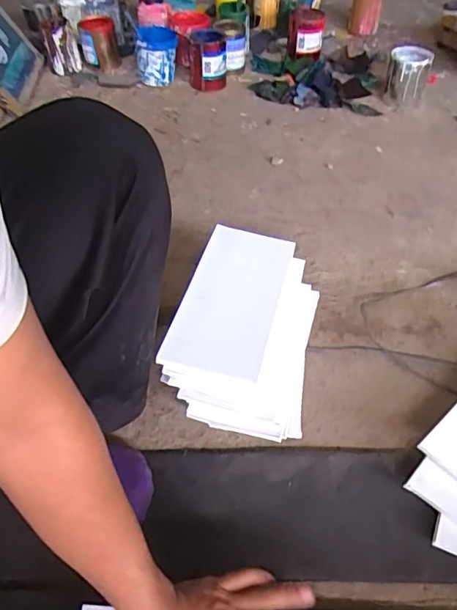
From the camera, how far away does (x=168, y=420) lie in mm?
761

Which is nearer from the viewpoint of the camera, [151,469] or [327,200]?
[151,469]

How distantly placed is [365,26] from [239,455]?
5.063ft

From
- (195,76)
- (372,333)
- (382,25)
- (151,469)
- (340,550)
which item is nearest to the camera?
(340,550)

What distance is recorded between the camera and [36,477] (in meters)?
0.404

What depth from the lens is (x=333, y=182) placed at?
1.150 meters

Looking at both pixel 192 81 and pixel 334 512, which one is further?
pixel 192 81

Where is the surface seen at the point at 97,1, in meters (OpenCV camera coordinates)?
(-0.388, -0.901, 1.448)

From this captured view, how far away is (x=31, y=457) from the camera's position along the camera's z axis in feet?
1.303

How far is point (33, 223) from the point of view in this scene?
414 mm

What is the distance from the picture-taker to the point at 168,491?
66.1cm

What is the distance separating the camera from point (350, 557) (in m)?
0.609

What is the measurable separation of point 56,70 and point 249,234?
0.975 m

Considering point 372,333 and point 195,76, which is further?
point 195,76

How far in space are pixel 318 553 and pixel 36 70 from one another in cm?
143.6

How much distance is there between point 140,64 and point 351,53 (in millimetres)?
645

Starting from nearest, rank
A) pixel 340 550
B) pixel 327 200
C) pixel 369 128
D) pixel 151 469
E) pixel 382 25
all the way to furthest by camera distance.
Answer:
pixel 340 550 < pixel 151 469 < pixel 327 200 < pixel 369 128 < pixel 382 25

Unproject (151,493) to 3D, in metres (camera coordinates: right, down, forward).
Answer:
(-0.103, 0.254, 0.656)

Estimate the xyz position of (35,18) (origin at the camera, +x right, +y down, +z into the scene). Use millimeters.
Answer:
(-570, -845, 1440)

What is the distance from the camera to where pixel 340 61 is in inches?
56.81

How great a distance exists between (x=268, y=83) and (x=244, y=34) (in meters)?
0.194

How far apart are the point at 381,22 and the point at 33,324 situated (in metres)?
1.690

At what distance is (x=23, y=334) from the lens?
35.5cm
